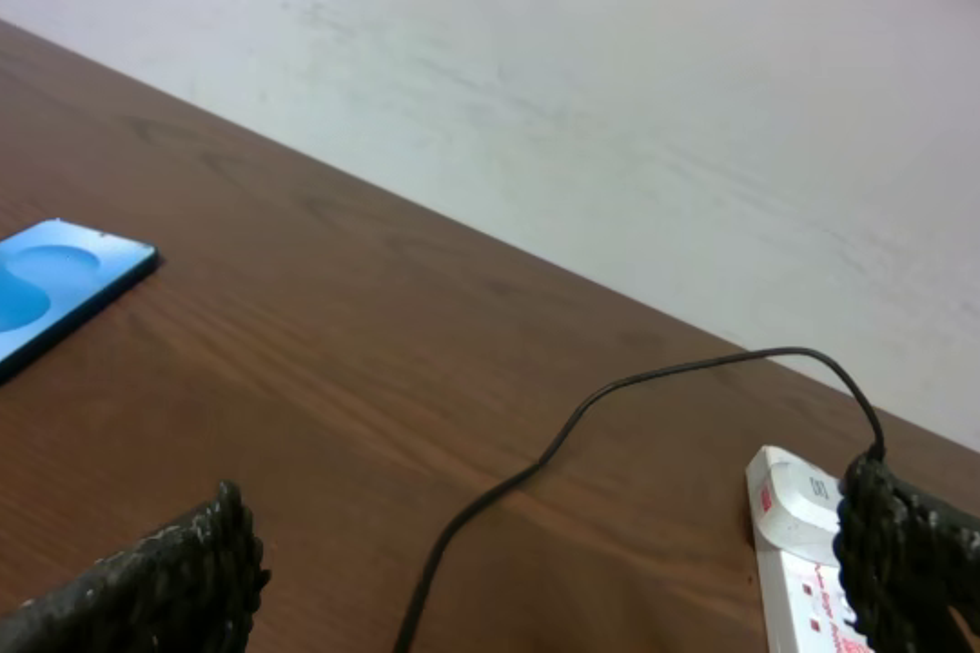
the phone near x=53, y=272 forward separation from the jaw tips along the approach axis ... 25.2cm.
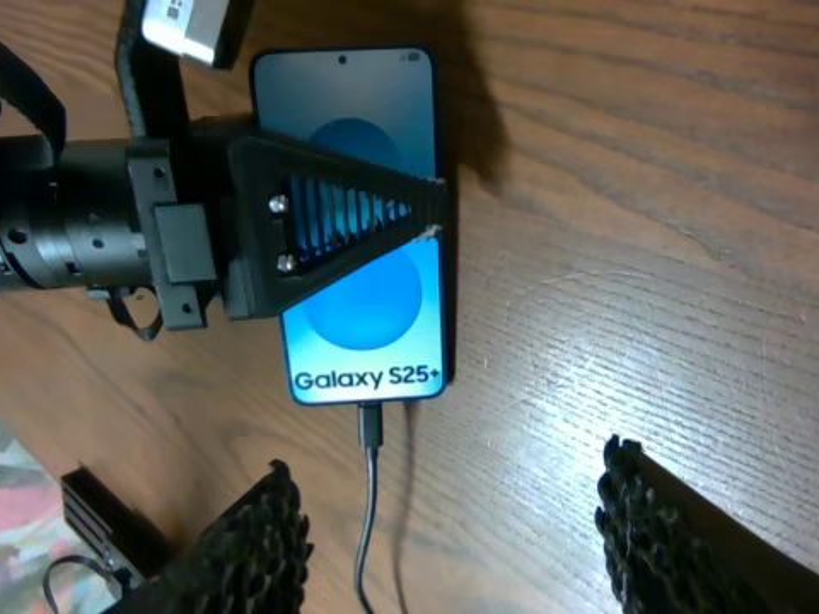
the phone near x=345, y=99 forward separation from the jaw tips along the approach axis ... 15.9cm.
